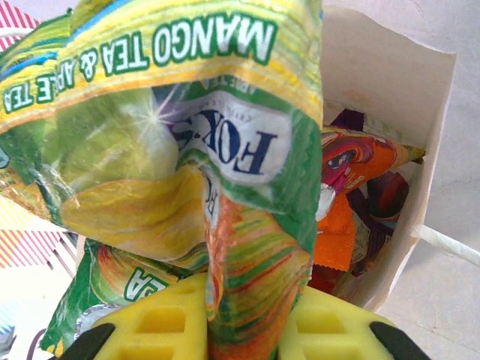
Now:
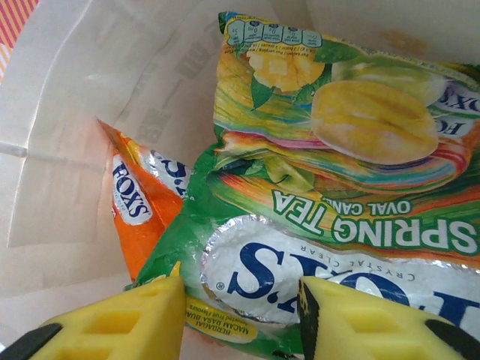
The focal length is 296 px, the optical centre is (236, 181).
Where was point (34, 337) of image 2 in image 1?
on the gripper
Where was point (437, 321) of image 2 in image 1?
on the gripper
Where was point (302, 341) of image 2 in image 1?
on the gripper
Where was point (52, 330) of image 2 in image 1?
on the gripper
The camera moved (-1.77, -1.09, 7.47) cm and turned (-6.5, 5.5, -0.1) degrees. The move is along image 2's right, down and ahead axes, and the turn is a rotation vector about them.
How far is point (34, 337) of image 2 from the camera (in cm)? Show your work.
Match in image 1: it moves with the camera, so can't triangulate
Depth ≈ 5.9 cm
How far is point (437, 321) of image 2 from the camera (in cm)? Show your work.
Match in image 1: it moves with the camera, so can't triangulate
Depth ≈ 6.3 cm
